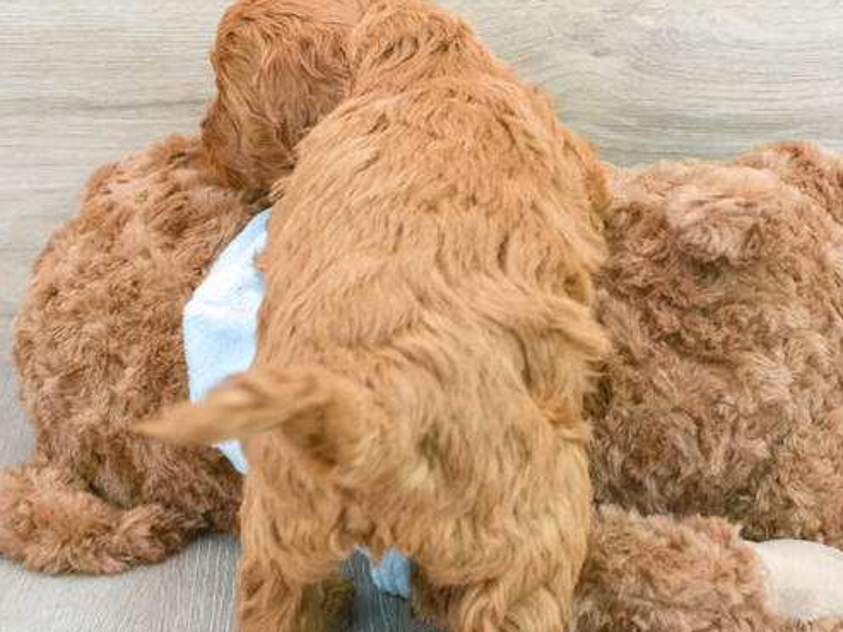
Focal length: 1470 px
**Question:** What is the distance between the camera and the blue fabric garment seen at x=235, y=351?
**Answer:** The blue fabric garment seen at x=235, y=351 lies at roughly 60.3 cm from the camera.

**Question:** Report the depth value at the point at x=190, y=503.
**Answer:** Looking through the camera, the point at x=190, y=503 is about 67.9 cm away.

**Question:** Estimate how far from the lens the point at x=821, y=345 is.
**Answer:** The point at x=821, y=345 lies at roughly 62.4 cm from the camera.

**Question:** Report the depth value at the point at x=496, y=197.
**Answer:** The point at x=496, y=197 is at a depth of 53.6 cm.

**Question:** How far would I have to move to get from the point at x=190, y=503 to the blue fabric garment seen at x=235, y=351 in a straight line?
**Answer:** The distance from the point at x=190, y=503 to the blue fabric garment seen at x=235, y=351 is 11.5 cm.

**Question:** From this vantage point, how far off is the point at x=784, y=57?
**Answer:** From where the picture was taken, the point at x=784, y=57 is about 75.1 cm away.

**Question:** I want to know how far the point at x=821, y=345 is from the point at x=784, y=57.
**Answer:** Taking depth into account, the point at x=821, y=345 and the point at x=784, y=57 are 18.4 cm apart.

